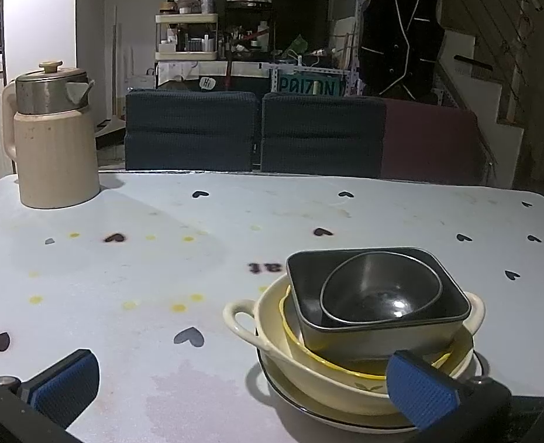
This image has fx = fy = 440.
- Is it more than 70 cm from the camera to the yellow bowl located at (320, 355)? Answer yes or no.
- No.
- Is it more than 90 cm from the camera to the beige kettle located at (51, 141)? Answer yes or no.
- No.
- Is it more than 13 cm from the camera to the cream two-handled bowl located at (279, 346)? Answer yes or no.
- Yes.
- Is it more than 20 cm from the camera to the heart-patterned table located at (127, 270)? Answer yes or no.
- Yes.
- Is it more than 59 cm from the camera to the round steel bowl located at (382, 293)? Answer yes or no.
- No.
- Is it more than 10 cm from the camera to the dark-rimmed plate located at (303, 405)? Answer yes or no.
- Yes.
